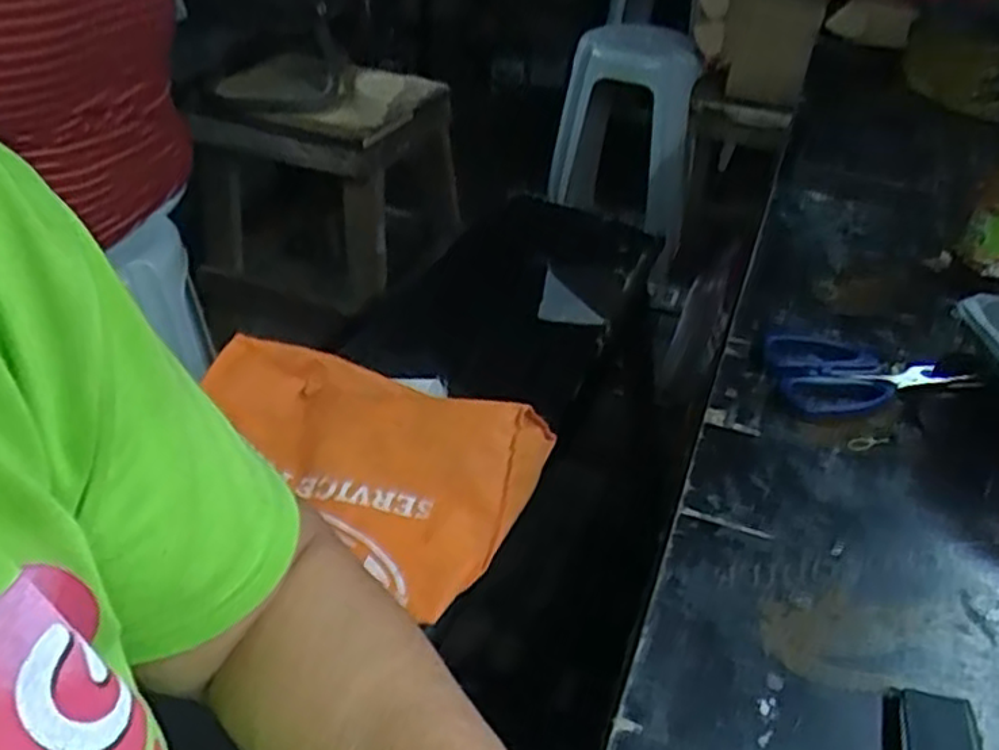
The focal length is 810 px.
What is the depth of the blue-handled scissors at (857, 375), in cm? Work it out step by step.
Opposite edges: (762, 355), (978, 382)
True span parallel to the image plane ≈ 14.5 cm
Span in pixels = √((978 − 762)² + (382 − 355)²) = 218 px
Distance from the camera = focal length × true span / span in pixels = 810 × 14.5 / 218 = 53.9 cm
